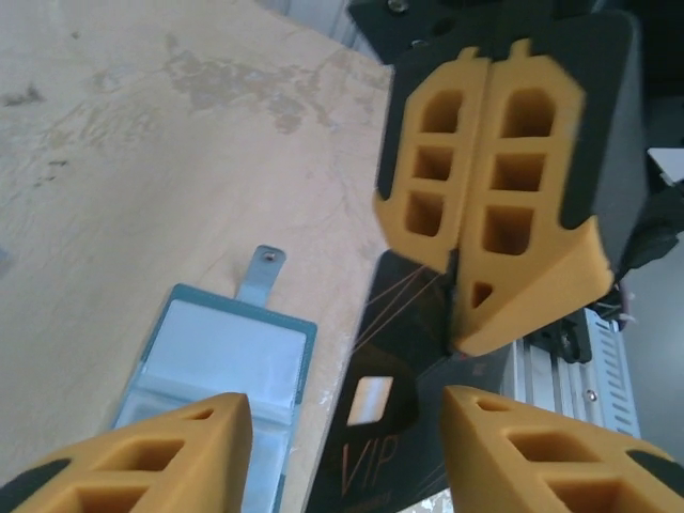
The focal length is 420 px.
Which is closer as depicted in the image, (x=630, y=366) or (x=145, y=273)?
(x=145, y=273)

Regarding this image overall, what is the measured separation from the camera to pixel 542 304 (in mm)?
89

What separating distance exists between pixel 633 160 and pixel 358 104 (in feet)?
1.423

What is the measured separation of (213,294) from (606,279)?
0.250m

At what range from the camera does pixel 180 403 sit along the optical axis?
24.6 cm

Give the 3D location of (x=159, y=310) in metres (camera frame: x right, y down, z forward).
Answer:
(-0.120, 0.038, 0.279)

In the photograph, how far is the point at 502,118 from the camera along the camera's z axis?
0.087 m

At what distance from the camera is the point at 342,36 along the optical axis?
0.619 metres

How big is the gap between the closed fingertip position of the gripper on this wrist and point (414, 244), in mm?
41

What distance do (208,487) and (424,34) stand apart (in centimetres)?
12.0

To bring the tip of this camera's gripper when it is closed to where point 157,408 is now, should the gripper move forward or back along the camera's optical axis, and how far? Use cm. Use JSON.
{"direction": "forward", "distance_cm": 14.7}

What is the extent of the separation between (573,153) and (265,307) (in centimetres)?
25.7

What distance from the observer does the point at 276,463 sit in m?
0.247

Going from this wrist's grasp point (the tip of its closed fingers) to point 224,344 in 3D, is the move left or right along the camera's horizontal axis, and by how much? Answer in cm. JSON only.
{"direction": "left", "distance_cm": 7.5}

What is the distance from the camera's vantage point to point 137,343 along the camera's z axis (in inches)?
10.34

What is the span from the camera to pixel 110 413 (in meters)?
0.237

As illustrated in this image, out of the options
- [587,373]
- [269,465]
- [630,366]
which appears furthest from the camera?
[630,366]

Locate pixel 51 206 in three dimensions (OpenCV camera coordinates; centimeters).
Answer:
(-20.2, -3.3, 29.2)

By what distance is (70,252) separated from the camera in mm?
279

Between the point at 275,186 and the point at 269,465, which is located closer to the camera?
the point at 269,465

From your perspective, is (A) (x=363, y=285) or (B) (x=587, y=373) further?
(B) (x=587, y=373)

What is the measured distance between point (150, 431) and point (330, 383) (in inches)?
9.09

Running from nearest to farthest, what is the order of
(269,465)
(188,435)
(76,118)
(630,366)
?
(188,435)
(269,465)
(76,118)
(630,366)

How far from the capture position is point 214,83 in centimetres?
42.4

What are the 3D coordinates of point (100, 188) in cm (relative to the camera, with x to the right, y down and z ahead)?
(-18.0, -4.9, 31.4)

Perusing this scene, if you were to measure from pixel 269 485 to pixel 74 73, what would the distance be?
0.376 metres

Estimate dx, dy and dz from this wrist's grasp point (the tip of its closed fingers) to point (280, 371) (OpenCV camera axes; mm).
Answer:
(-39, 44, 184)
